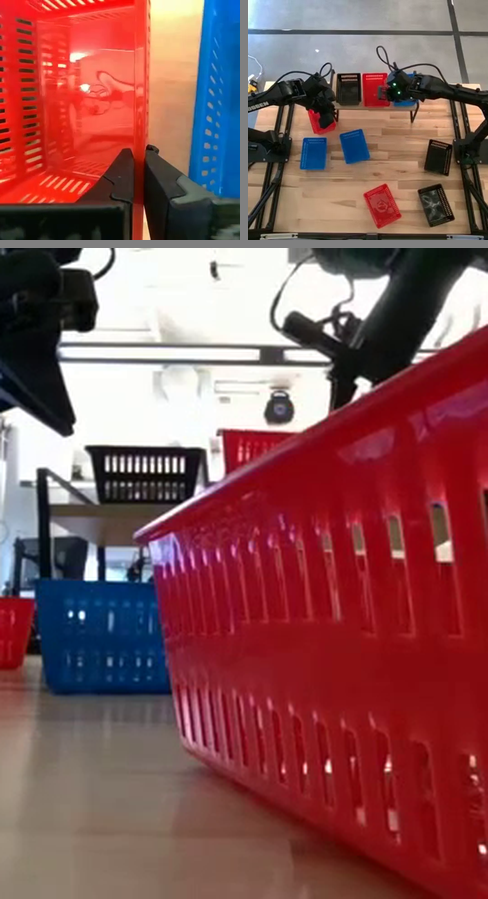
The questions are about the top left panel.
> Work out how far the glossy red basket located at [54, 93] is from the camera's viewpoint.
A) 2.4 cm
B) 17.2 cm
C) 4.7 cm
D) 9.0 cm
B) 17.2 cm
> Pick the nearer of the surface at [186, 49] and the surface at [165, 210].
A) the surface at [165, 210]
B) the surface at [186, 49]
A) the surface at [165, 210]
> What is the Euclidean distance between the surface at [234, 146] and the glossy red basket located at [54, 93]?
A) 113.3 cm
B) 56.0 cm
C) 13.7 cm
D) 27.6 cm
C) 13.7 cm
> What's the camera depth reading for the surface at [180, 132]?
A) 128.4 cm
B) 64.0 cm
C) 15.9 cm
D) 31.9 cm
C) 15.9 cm
